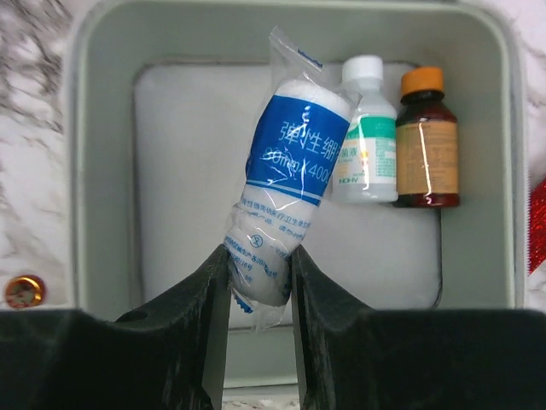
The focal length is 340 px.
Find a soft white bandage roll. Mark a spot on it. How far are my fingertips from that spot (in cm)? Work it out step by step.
Where the fingertips would meet: pixel (261, 251), depth ≈ 14.9 cm
Soft white bandage roll: pixel (286, 184), depth ≈ 11.6 cm
Ahead = object depth - fingertip depth = 11.6 - 14.9 = -3.3 cm
Right of the fingertips ≈ 1.0 cm
Down from the fingertips ≈ -2.7 cm
Straight-line distance = sqrt(ahead^2 + right^2 + down^2) = sqrt((-3.3)^2 + 1.0^2 + (-2.7)^2) = 4.4 cm
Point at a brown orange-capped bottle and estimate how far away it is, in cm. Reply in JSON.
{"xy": [426, 145], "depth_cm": 22.3}
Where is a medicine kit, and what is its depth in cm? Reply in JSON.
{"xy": [102, 128], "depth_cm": 19.7}
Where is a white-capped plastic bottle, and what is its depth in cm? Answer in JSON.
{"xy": [364, 137], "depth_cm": 22.0}
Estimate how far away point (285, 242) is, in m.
0.121
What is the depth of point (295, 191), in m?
0.117
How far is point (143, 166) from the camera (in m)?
0.250
